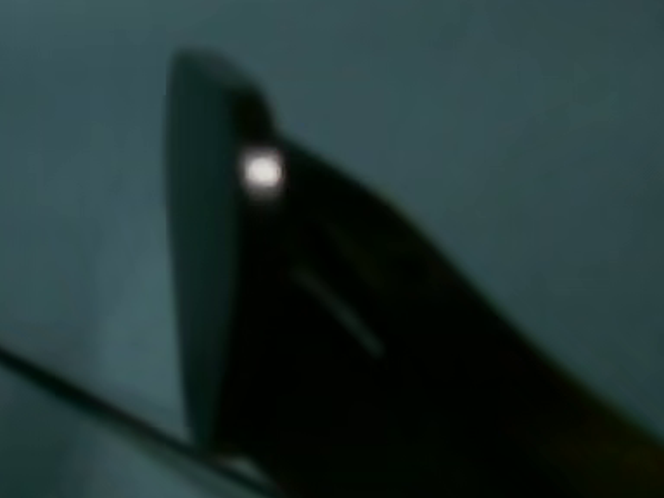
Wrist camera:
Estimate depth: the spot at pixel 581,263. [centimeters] About 19.0 cm.
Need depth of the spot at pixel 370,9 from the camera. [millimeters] 183 mm from the camera.
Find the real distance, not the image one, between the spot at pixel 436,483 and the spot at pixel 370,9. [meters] Close to 0.124 m.
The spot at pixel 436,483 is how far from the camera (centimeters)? Somewhere near 7.4 cm.
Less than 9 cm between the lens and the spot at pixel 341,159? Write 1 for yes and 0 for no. 0
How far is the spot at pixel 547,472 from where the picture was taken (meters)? The depth is 0.066 m.
